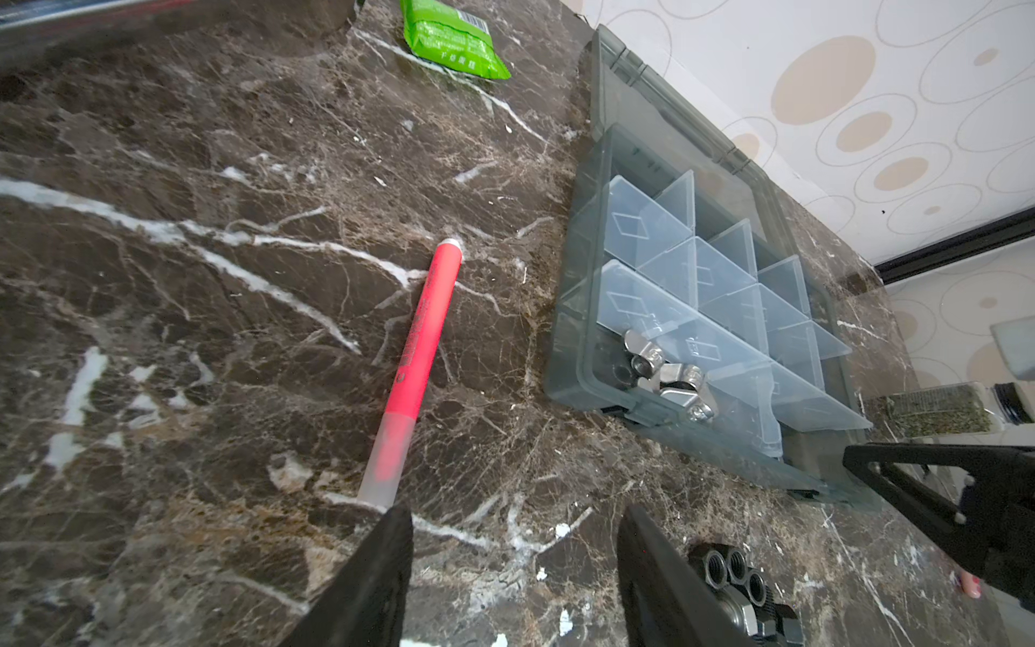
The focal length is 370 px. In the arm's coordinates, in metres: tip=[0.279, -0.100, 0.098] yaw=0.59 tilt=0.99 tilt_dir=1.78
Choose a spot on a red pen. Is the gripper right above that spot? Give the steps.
Red pen: pixel (418, 358)
Spot straight below the gripper: (411, 517)
Gap right in the image ≈ -0.009 m
Gap up in the image ≈ 0.066 m
Image right, in the arm's axes = (cos(yaw), sin(yaw)) = (cos(0.59), sin(0.59)) = (0.831, 0.556)
Image up, in the arm's axes = (-sin(yaw), cos(yaw)) = (-0.556, 0.831)
Move = gap right · image right + gap up · image up = -0.009 · (0.831, 0.556) + 0.066 · (-0.556, 0.831) = (-0.044, 0.050) m
Target = tip + move = (0.279, -0.100) + (-0.044, 0.050) = (0.235, -0.050) m
Length of the move = √((-0.044)² + 0.050²) = 0.067 m
Lined up (within 0.02 m)? 0.067 ≥ 0.02, so no
